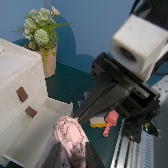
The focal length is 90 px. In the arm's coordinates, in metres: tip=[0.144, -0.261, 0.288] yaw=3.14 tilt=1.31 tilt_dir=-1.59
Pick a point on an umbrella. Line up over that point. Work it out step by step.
Umbrella: pixel (72, 134)
Going straight down, the gripper lands at: (73, 143)
Gap right in the image ~ 0.000 m
Gap up in the image ~ 0.008 m
Image right, in the arm's axes = (cos(yaw), sin(yaw)) = (cos(3.14), sin(3.14)) = (-1.000, 0.002)
Image up, in the arm's axes = (-sin(yaw), cos(yaw)) = (-0.002, -1.000)
Move = gap right * image right + gap up * image up = 0.000 * (-1.000, 0.002) + 0.008 * (-0.002, -1.000) = (0.000, -0.008) m
Target = tip + move = (0.144, -0.261) + (0.000, -0.008) = (0.144, -0.269) m
Length of the move = sqrt(0.000**2 + (-0.008)**2) = 0.008 m
Lined up to begin with (within 0.02 m)? 0.008 < 0.02, so yes
